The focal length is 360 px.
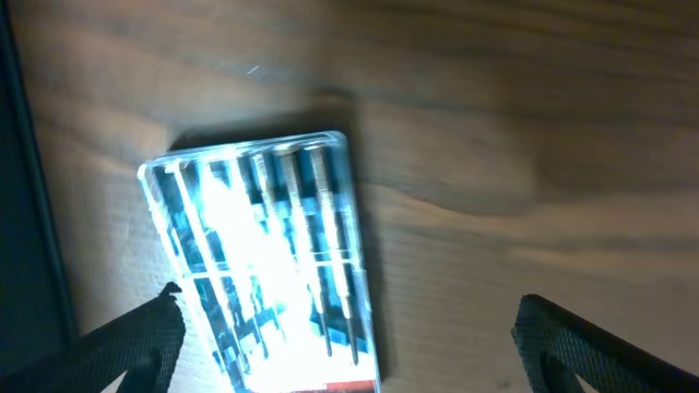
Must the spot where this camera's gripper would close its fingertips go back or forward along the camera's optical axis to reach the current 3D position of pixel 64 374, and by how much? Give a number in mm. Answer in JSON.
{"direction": "back", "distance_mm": 37}

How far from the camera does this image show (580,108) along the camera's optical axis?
119mm

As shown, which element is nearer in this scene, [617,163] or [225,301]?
[617,163]

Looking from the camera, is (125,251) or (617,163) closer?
(617,163)

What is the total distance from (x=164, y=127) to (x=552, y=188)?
14.4 cm

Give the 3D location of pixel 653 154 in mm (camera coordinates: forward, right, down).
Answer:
(123, 107, -14)

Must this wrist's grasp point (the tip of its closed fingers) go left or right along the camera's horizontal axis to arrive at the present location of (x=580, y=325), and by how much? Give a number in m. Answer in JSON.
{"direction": "right", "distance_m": 0.049}

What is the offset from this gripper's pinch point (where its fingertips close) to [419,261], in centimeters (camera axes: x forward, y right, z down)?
(4.9, 3.0, -0.8)

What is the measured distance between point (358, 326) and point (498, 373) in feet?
0.231

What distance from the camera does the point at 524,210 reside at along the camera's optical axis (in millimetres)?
133

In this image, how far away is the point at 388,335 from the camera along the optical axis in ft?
0.522

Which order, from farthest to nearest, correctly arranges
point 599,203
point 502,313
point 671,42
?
point 502,313 → point 599,203 → point 671,42

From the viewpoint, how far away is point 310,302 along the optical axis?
0.494ft

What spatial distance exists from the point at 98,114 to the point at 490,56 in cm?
14.0

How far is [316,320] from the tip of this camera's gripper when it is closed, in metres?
0.064

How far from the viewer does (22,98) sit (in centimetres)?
12.7

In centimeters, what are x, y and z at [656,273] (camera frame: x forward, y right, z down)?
(13.9, 12.3, 3.1)

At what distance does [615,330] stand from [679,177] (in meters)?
0.069

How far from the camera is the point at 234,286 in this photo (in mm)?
150

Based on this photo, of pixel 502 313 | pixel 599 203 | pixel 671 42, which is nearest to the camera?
pixel 671 42

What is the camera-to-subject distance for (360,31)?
114mm

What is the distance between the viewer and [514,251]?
0.458 ft

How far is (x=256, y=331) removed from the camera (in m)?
0.158

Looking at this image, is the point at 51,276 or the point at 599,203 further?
the point at 51,276

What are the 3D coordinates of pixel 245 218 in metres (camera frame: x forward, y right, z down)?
(0.138, -0.039, 0.009)

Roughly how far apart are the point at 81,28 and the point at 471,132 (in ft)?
0.452

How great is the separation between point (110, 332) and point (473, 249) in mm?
121
